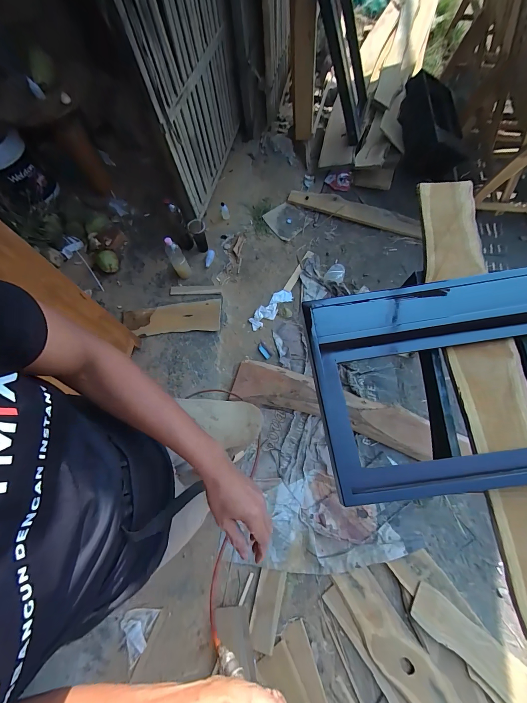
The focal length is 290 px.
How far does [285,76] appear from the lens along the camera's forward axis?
1.803m

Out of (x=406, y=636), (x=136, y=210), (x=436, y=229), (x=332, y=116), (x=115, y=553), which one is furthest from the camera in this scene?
(x=332, y=116)

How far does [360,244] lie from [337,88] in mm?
1049

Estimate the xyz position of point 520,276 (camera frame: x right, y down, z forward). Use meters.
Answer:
(0.600, -0.174, 0.667)

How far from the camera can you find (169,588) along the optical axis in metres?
1.116

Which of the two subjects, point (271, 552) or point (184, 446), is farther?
point (271, 552)

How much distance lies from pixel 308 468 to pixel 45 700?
1101mm

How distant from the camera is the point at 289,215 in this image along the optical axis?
170.9 centimetres

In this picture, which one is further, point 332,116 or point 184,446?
point 332,116

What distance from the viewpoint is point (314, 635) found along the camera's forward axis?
109.3 cm

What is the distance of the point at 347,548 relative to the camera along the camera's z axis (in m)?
1.170

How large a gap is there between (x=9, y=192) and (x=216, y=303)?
1.317 metres

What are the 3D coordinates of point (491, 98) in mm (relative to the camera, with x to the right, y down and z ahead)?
(1113, -1234, 1392)

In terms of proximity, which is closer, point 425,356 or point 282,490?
point 425,356

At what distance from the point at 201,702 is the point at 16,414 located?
383 mm

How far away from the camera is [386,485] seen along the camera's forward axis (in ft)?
1.913

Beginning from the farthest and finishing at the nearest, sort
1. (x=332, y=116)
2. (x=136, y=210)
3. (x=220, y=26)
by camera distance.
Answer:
(x=332, y=116)
(x=136, y=210)
(x=220, y=26)

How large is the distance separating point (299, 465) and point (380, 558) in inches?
18.36

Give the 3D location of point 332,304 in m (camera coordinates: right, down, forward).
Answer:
(0.168, -0.115, 0.697)

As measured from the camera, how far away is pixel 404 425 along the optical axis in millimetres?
1310

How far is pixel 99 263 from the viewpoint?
60.31 inches

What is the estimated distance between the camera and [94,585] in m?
0.323

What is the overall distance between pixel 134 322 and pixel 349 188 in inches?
59.75
